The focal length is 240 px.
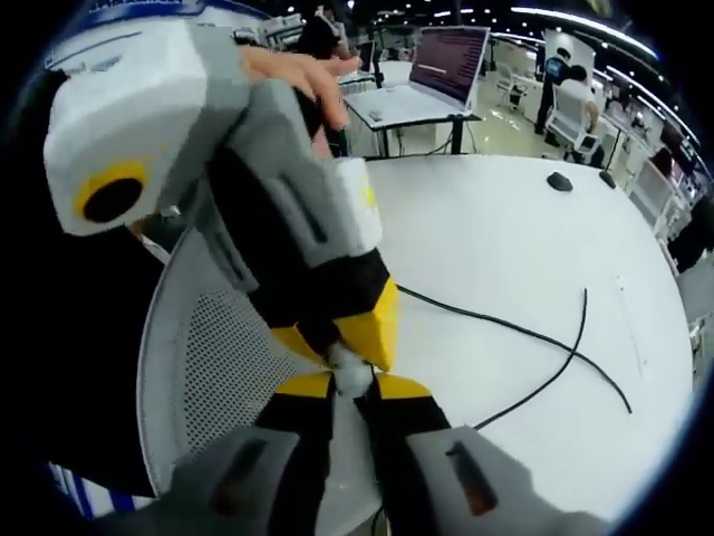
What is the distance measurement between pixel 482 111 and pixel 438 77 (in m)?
3.494

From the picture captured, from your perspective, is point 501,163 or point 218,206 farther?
point 501,163

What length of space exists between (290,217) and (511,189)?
1.949 ft

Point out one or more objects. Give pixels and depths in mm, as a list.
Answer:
- white worktop (524, 222): 402 mm

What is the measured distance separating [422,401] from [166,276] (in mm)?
189

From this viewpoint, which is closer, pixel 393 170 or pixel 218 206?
pixel 218 206

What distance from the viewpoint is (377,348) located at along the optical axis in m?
0.093

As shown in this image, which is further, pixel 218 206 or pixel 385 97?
pixel 385 97

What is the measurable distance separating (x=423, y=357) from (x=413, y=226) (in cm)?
24.2

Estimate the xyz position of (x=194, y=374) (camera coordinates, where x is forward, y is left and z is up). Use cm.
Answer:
(13.0, 11.8, -7.6)

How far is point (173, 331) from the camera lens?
0.425 feet

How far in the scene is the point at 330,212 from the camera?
2.64 inches

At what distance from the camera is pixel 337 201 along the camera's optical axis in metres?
0.065

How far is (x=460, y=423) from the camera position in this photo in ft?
0.764

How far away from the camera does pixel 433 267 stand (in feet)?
1.218

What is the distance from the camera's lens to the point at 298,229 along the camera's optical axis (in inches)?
2.93

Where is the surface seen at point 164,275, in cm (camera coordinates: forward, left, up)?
(14.0, 15.0, -0.4)

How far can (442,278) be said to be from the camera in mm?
357
